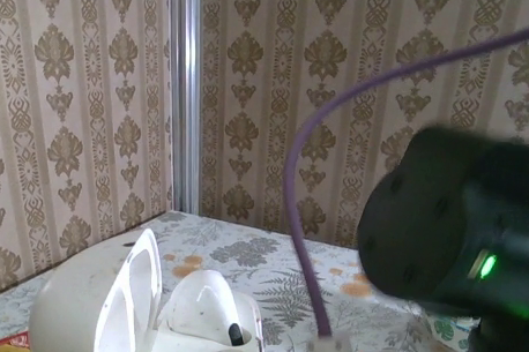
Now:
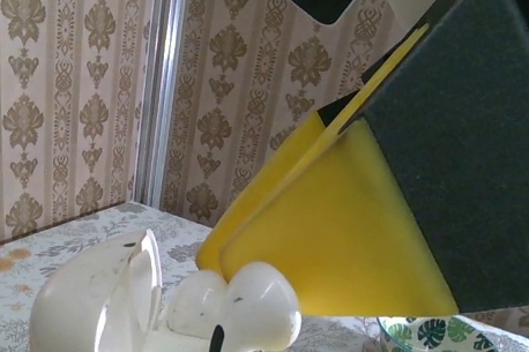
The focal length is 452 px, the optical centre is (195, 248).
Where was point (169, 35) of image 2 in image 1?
[188, 50]
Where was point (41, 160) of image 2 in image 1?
[84, 184]
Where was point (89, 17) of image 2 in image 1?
[113, 47]
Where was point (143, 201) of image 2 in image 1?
[183, 209]
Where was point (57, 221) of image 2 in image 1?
[105, 237]
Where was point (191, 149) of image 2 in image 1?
[222, 154]
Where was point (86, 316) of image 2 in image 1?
on the gripper
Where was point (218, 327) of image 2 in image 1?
moved
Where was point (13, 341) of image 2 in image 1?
hidden
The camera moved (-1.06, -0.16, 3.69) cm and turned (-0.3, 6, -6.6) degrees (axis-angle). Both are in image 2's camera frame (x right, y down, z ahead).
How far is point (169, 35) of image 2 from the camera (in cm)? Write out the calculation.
In image 1: (188, 50)
Lens distortion: small
Corrected for the turn = (188, 50) rotated by (0.3, -6, 6.6) degrees = (164, 44)
Shift in y = 44 - 35 = 9 px, too small to triangulate
Depth by eye ≈ 76.6 cm
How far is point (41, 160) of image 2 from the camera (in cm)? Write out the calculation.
In image 1: (84, 184)
Lens distortion: small
Corrected for the turn = (84, 184) rotated by (0.3, -6, 6.6) degrees = (41, 164)
Shift in y = 164 - 160 = 4 px, too small to triangulate
Depth by eye ≈ 65.2 cm
